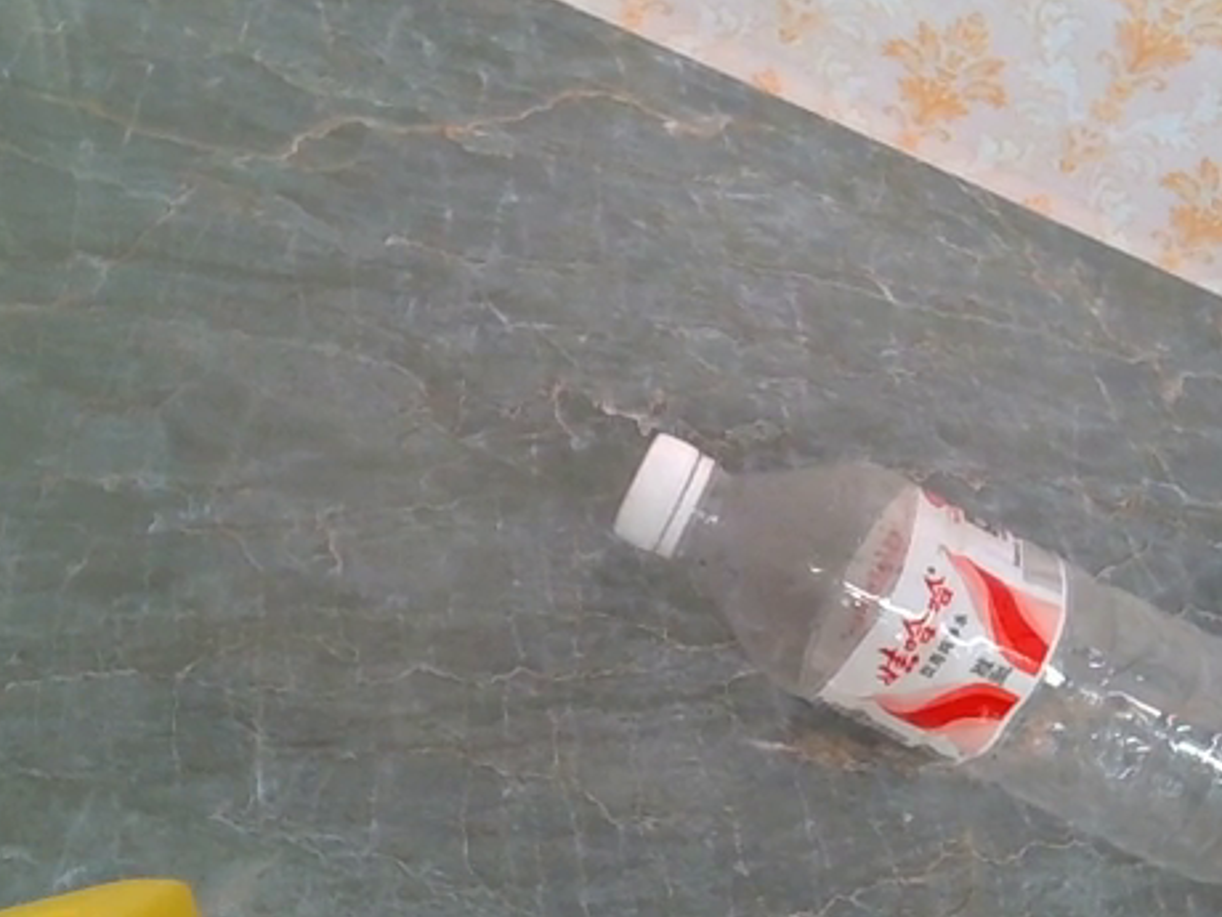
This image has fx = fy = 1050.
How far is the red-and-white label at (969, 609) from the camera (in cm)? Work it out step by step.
Physical size ≈ 6.3 cm
Edge pixels: (902, 741), (1006, 538)
Size in pixels = √((1006 − 902)² + (741 − 538)²) = 228 px
Depth = focal length × physical size ÷ size in pixels = 1050 × 6.3 ÷ 228 = 29.0 cm
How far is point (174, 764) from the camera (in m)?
0.25
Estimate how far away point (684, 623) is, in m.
0.32
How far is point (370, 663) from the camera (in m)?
0.28
